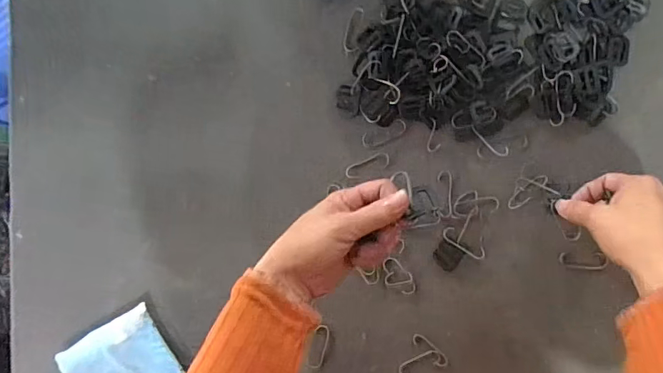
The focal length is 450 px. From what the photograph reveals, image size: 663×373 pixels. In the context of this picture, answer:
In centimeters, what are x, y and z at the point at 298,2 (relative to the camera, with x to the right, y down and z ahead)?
(-3.1, -18.2, 45.4)

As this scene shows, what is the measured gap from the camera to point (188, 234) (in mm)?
487

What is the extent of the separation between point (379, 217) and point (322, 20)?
0.227 m

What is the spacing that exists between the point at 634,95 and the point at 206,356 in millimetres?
411

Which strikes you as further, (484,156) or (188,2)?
(188,2)

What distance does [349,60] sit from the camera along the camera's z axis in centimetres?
43.9

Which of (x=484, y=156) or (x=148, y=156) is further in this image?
(x=148, y=156)

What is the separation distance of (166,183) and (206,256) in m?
0.086

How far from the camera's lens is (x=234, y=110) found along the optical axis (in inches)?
18.76

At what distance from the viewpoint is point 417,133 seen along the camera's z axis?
0.424 meters

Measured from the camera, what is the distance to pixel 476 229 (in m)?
0.414

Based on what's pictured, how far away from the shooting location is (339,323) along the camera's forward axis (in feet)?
1.474

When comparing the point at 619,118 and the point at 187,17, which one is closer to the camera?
the point at 619,118

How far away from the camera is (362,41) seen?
1.423 feet

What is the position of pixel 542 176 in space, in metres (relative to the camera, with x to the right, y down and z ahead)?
(0.194, -0.009, 0.394)

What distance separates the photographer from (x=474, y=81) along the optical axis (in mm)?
405

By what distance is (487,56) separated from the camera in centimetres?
39.9

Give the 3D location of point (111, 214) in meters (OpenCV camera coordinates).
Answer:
(-0.227, 0.029, 0.501)

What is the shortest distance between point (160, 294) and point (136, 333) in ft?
0.138

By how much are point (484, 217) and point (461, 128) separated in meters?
0.086

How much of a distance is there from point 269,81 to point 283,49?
0.034 meters
